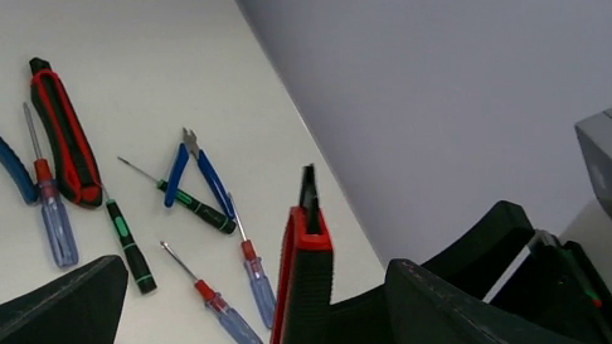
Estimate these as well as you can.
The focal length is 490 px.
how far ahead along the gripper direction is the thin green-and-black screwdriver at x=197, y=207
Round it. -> Projected onto the approach axis, the distance from the fingertips to the thin green-and-black screwdriver at x=197, y=207 comes to 0.26 m.
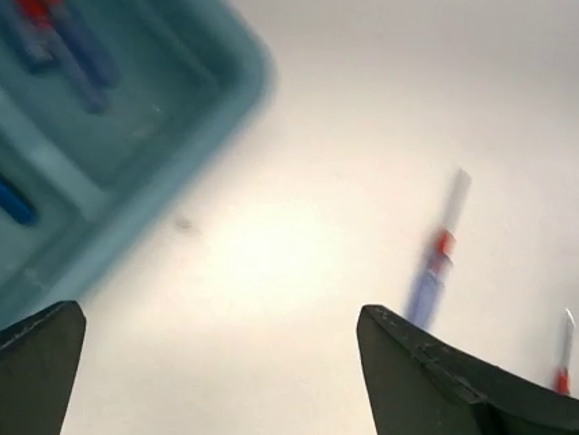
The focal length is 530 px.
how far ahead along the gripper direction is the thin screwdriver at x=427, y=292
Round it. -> Projected onto the approach axis, the distance from the fingertips to the thin screwdriver at x=427, y=292 comes to 0.19 m.
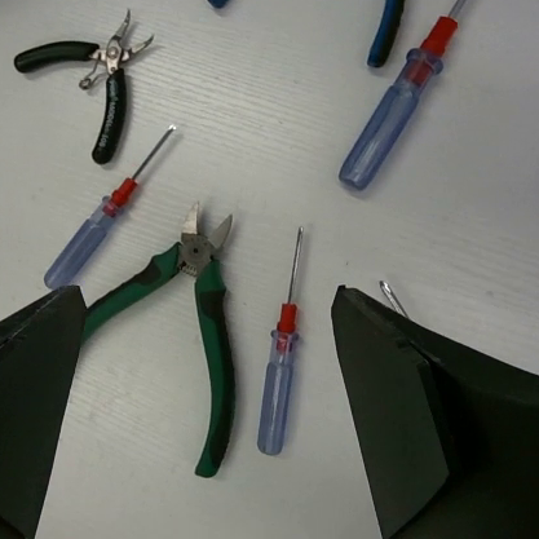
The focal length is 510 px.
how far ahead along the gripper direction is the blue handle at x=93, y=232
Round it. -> Projected onto the approach axis, the distance from the fingertips to the blue handle at x=93, y=232 comes to 0.12 m.
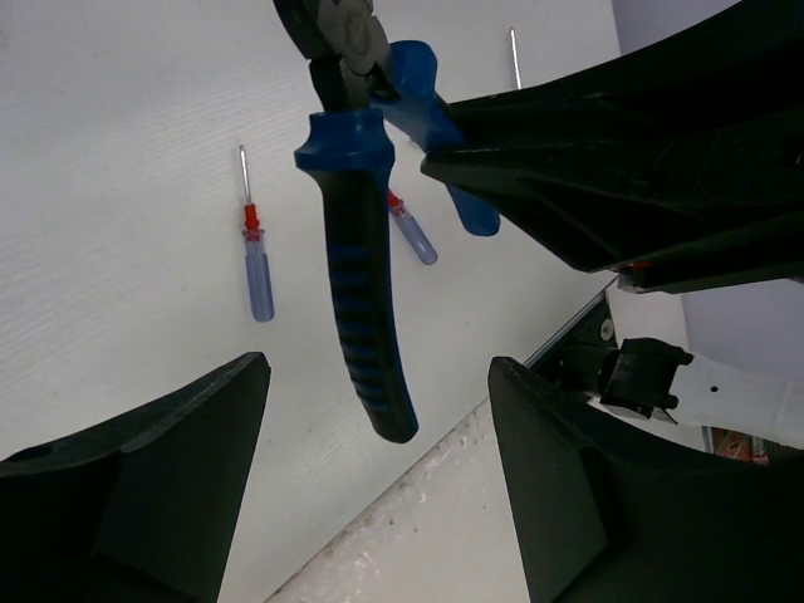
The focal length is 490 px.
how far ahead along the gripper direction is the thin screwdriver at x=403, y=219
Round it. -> Projected onto the approach axis, the distance from the fingertips to the thin screwdriver at x=403, y=219 comes to 0.25 m.
